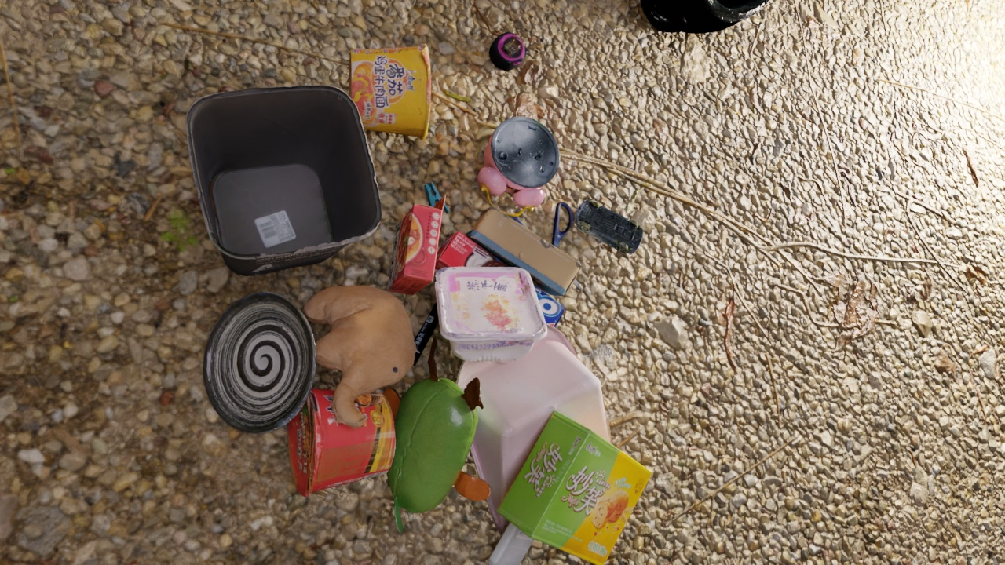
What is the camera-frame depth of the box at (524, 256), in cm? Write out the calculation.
Opposite edges: (479, 218), (571, 282)
Real span parallel to the image plane: about 16.9 cm
Span in the image = sqrt((571 - 479)^2 + (282 - 218)^2) = 112 px
Focal length: about 720 px
Distance from the camera = focal length * real span / span in the image = 720 * 16.9 / 112 = 108.6 cm
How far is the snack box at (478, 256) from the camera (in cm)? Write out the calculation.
Opposite edges: (433, 306), (564, 309)
Real span parallel to the image plane: about 19.7 cm
Span in the image = sqrt((564 - 433)^2 + (309 - 306)^2) = 131 px
Distance from the camera = focal length * real span / span in the image = 720 * 19.7 / 131 = 108.3 cm
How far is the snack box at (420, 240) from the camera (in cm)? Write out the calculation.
Opposite edges: (423, 205), (408, 294)
Real span parallel to the image plane: about 12.9 cm
Span in the image = sqrt((423 - 408)^2 + (294 - 205)^2) = 90 px
Distance from the camera = focal length * real span / span in the image = 720 * 12.9 / 90 = 103.2 cm
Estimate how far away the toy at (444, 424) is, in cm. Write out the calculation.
Opposite edges: (435, 341), (398, 530)
Real span parallel to the image plane: about 25.5 cm
Span in the image = sqrt((435 - 398)^2 + (530 - 341)^2) = 193 px
Distance from the camera = focal length * real span / span in the image = 720 * 25.5 / 193 = 95.1 cm
